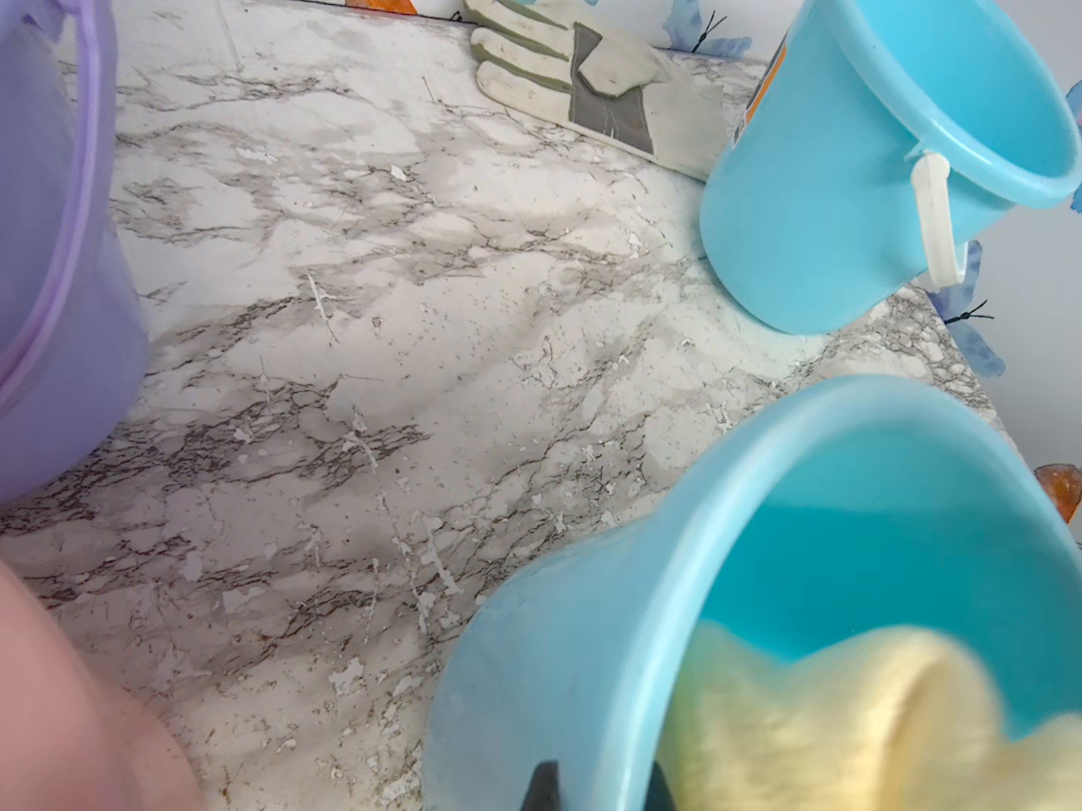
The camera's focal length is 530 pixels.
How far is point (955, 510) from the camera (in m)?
0.154
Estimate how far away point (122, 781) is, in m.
0.084
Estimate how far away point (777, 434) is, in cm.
9.9
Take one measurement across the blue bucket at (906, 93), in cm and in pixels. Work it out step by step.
Real size: about 17.3 cm
Edges: (782, 45), (963, 274)
Size in the image = sqrt((963 - 782)^2 + (274 - 45)^2) = 292 px
